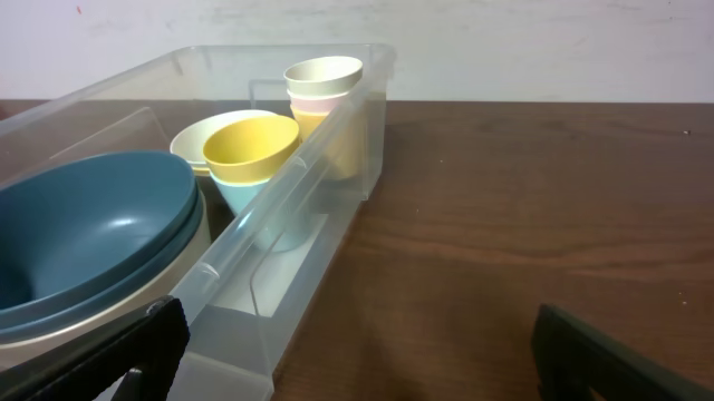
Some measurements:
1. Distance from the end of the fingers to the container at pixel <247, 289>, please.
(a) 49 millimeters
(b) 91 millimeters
b
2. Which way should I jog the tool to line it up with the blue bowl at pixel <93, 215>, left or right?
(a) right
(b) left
b
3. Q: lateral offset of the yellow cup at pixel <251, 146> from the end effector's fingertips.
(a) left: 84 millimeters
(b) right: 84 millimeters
a
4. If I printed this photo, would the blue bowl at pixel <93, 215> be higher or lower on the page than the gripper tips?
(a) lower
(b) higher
b
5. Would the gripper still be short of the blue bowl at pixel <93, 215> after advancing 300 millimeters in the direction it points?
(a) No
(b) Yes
a
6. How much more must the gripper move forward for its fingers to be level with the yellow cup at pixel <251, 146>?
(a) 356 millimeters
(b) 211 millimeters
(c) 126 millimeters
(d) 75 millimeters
b
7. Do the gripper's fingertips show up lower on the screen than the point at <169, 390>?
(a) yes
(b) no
b
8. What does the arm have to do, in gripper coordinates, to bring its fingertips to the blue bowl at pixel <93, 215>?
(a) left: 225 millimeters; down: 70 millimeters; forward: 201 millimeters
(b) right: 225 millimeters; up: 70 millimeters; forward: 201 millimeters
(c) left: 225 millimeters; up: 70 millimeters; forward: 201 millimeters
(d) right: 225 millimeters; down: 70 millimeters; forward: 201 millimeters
a
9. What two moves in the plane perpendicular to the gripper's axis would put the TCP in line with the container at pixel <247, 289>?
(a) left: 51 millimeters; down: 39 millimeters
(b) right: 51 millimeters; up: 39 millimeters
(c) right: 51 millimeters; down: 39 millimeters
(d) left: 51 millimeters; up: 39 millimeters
a
